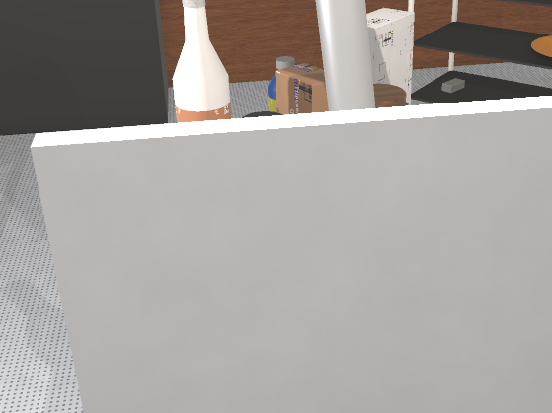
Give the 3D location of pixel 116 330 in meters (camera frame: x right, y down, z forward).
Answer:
(-0.100, 0.078, 0.494)

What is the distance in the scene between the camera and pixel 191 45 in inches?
40.99

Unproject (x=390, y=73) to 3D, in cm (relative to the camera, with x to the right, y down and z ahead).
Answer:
(18.6, -21.7, 126.9)

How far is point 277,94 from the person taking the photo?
1.209m

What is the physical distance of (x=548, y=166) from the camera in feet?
1.561

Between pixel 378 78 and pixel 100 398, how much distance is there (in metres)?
0.846

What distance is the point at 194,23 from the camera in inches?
40.46

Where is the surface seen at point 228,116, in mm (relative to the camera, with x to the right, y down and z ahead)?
(-65, -124, 1090)

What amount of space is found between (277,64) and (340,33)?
365 millimetres

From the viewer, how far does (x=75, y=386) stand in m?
1.823

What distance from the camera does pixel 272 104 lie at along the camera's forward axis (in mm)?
1283

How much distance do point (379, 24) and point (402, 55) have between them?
0.291 ft

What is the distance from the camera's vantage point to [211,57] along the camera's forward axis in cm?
104.9

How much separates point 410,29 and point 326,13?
0.416 meters

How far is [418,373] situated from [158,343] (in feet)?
0.589

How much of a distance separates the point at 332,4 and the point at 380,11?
1.371 ft

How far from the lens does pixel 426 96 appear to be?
2148mm

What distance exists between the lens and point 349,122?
448mm
